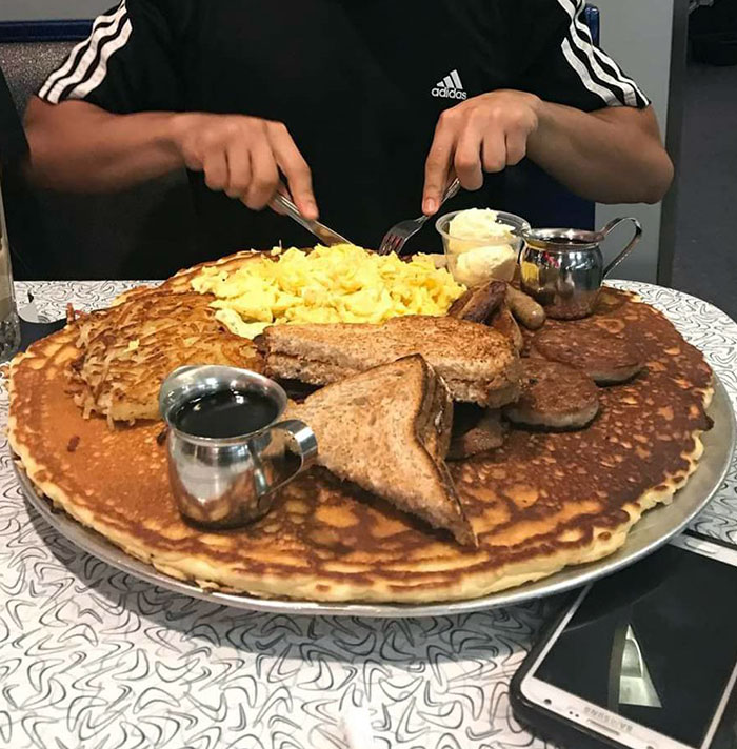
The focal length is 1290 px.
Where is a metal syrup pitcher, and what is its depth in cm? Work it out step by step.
Pixel: (569, 267)
Edges: (523, 290), (641, 227)
Size in pixels = sqrt((641 - 523)**2 + (290 - 227)**2) = 134 px
Physical size ~ 8.9 cm
Depth = focal length * physical size / size in pixels = 1290 * 8.9 / 134 = 85.7 cm
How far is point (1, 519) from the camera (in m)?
0.726
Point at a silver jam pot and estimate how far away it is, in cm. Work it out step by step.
Pixel: (233, 459)
Edges: (203, 366), (254, 520)
Size in pixels = sqrt((254 - 203)**2 + (520 - 366)**2) = 162 px
Physical size ~ 8.0 cm
Depth = focal length * physical size / size in pixels = 1290 * 8.0 / 162 = 63.7 cm
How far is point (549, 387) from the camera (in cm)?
74.2
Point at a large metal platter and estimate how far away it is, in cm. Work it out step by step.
Pixel: (515, 595)
Edges: (73, 543), (704, 506)
Size in pixels = sqrt((704 - 73)**2 + (543 - 506)**2) = 632 px
Physical size ~ 32.3 cm
Depth = focal length * physical size / size in pixels = 1290 * 32.3 / 632 = 65.9 cm
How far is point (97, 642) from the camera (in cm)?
63.6
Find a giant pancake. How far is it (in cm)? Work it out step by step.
Pixel: (352, 524)
Edges: (57, 503), (694, 466)
Size in pixels = sqrt((694 - 57)**2 + (503 - 466)**2) = 638 px
Physical size ~ 33.2 cm
Depth = focal length * physical size / size in pixels = 1290 * 33.2 / 638 = 67.1 cm
